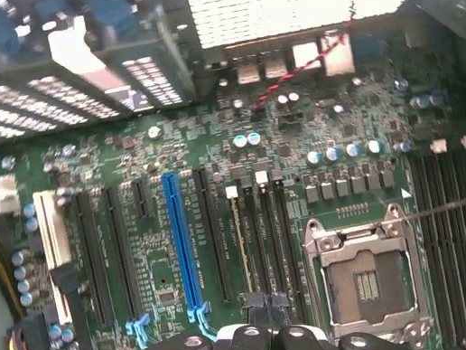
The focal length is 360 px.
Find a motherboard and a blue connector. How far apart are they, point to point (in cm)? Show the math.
Motherboard: at (318, 195), depth ≈ 23.7 cm
Blue connector: at (181, 240), depth ≈ 23.2 cm
Difference in the image plane ≈ 9.4 cm
Depth difference = 23.7 - 23.2 = 0.5 cm
Total distance = √(difference in the image plane² + depth difference²) = √(9.4² + 0.5²) = 9.4 cm
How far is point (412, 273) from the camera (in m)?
0.236
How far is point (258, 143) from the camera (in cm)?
24.0
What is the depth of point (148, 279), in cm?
24.0
